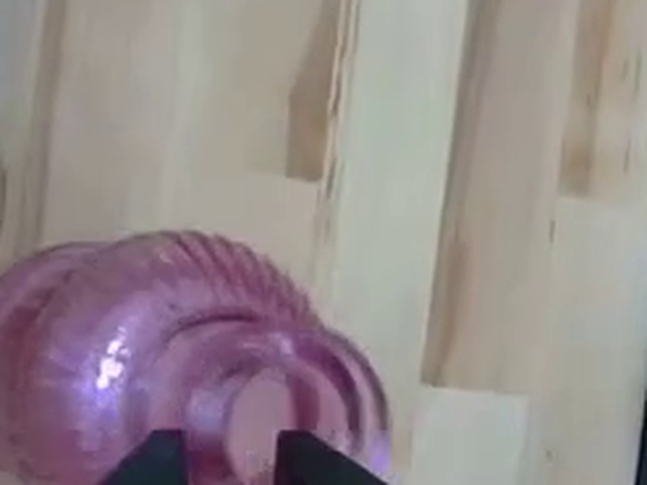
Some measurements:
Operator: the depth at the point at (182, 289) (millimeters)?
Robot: I'd say 129 millimeters.
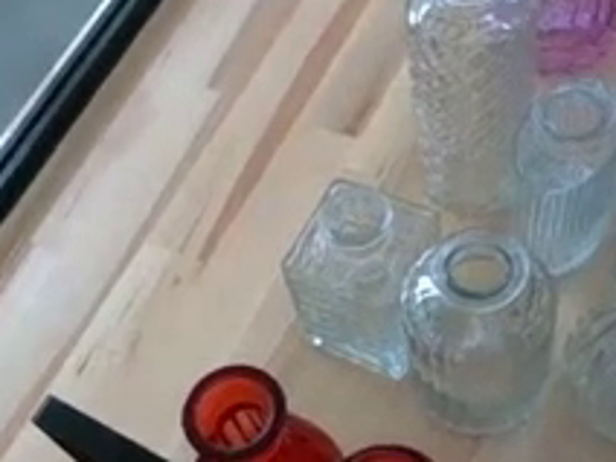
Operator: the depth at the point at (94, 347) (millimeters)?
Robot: I'd say 528 millimeters.
